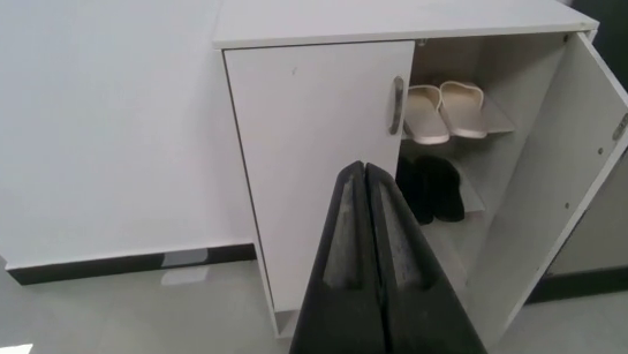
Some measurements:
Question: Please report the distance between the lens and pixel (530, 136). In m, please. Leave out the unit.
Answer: 0.702

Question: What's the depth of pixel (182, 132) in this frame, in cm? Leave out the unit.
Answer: 85.1

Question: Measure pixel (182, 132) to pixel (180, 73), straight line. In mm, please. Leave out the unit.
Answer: 142

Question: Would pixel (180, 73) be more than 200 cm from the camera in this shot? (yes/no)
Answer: No.

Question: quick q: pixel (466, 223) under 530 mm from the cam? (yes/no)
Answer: No.

